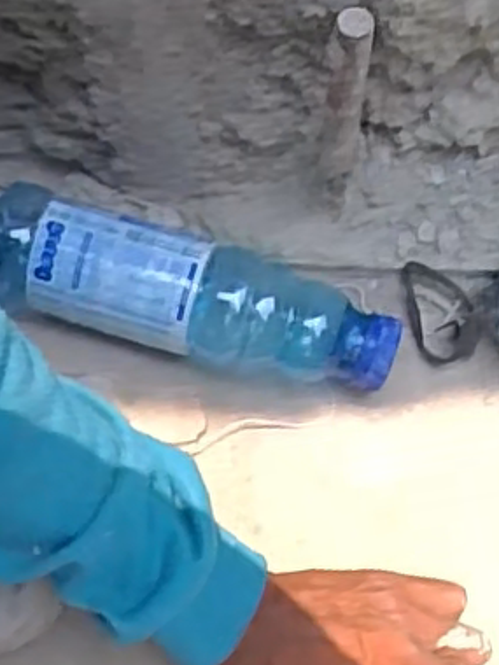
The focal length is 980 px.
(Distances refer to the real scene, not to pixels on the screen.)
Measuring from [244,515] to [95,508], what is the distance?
0.155 meters

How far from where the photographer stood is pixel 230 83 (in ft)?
1.578

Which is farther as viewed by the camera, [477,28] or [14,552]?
[477,28]

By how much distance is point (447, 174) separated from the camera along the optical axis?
1.804ft

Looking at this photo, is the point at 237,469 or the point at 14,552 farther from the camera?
the point at 237,469

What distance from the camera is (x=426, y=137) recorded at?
1.744ft

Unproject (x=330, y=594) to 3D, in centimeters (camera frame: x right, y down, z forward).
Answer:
(3.6, 11.8, 43.0)

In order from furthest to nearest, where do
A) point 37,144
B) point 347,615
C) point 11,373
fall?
1. point 37,144
2. point 347,615
3. point 11,373

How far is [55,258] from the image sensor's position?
0.498 meters

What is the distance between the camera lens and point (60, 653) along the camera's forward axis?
18.95 inches

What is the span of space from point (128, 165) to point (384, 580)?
25.8cm

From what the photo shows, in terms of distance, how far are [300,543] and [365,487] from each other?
0.152ft

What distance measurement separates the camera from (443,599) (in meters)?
0.431

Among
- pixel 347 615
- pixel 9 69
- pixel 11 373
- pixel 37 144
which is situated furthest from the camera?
pixel 37 144

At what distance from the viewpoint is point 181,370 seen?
0.534 meters

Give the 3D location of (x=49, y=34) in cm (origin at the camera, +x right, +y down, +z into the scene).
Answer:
(-8.6, -12.8, 44.9)

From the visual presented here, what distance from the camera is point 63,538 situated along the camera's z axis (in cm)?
36.8

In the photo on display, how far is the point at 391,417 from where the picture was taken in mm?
528

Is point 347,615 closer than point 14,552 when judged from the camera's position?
No

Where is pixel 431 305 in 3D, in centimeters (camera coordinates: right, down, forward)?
(10.1, -1.5, 54.6)

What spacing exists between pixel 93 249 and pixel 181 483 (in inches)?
5.87

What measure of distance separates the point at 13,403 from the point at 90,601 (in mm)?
96

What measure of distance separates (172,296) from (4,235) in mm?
89
